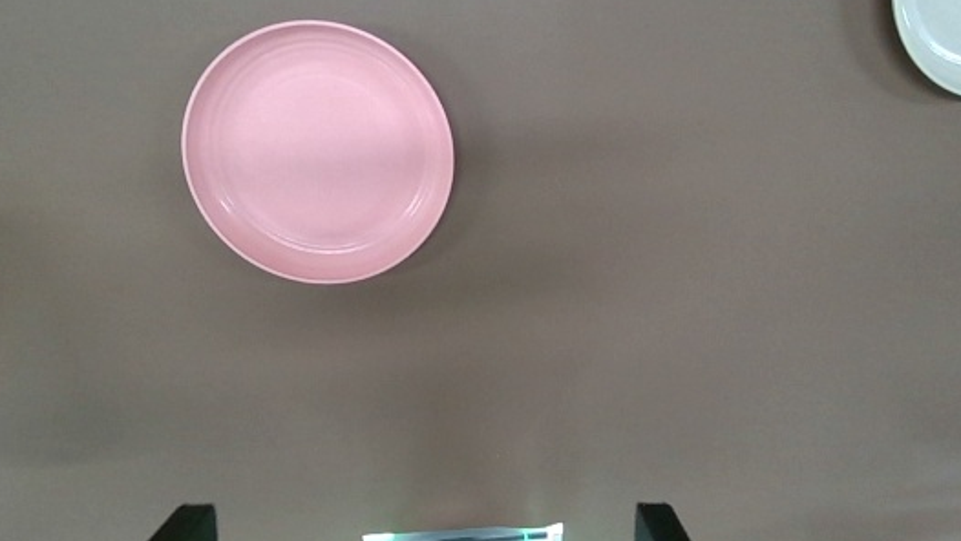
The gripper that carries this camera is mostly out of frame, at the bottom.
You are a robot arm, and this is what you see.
Compute the distance between the fingertips and the pink plate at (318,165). Use centimeters. A rough figure will do. -> Distance is 41 cm.
